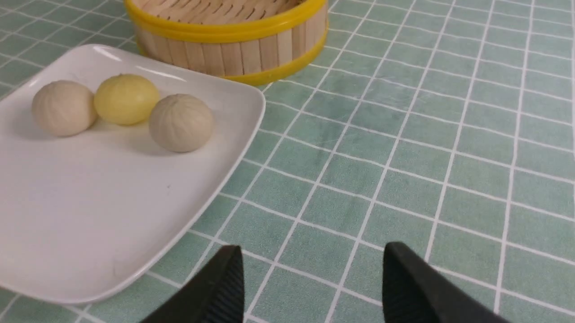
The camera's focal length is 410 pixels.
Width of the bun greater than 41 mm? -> yes
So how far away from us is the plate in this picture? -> 306 mm
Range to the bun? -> 323 mm
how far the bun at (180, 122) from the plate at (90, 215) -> 97 mm
